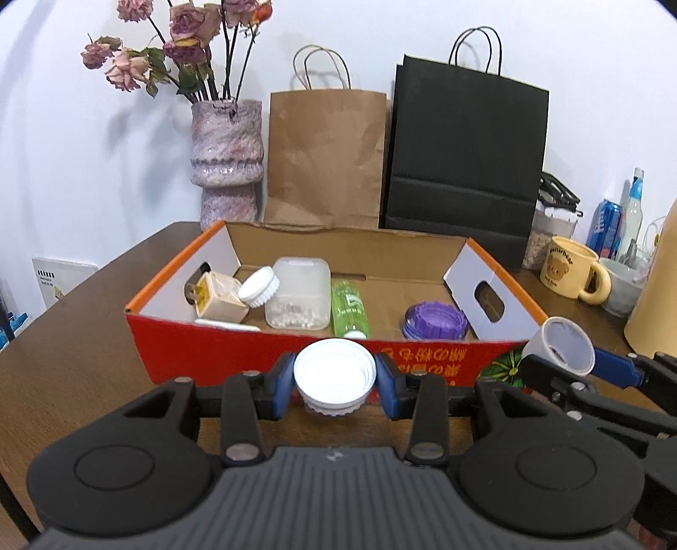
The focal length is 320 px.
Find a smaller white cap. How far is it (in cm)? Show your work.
Pixel: (262, 285)
Opposite edges: (243, 301), (274, 274)
Apparent size = √((274 − 243)² + (301 − 274)²) = 41 px
Actual size ≈ 3.9 cm
Distance from the camera = focal length × actual size / apparent size = 320 × 3.9 / 41 = 30.4 cm
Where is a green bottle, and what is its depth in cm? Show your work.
Pixel: (351, 323)
Opposite edges: (332, 312), (364, 308)
Apparent size = √((364 − 332)² + (312 − 308)²) = 32 px
Actual size ≈ 3.0 cm
Distance from the camera = focal length × actual size / apparent size = 320 × 3.0 / 32 = 30.0 cm
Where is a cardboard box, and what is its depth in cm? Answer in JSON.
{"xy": [398, 270], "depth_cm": 42.1}
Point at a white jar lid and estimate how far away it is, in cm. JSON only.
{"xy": [334, 371], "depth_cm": 13.8}
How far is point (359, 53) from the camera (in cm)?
46.7
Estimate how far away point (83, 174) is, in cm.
61.7
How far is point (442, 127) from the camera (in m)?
0.42
